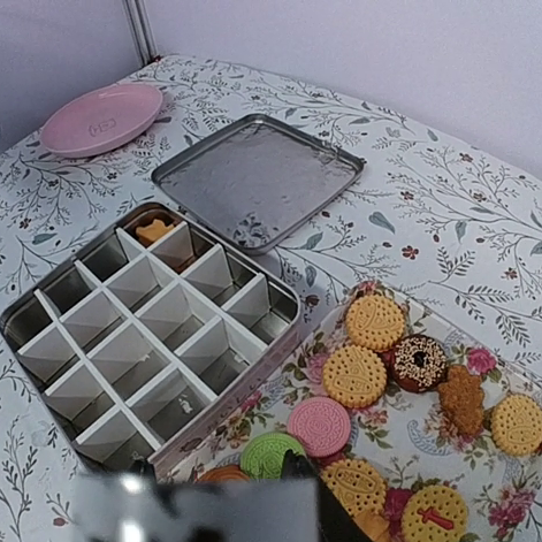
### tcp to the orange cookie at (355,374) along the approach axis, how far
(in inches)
The orange cookie at (355,374) lies ahead of the gripper tips, along the gripper axis, by 5.6 inches.

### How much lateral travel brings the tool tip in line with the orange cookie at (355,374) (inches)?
Lining my fingers up with the orange cookie at (355,374) takes a sideways move of 3.9 inches to the right.

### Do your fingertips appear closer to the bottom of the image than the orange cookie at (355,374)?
Yes.

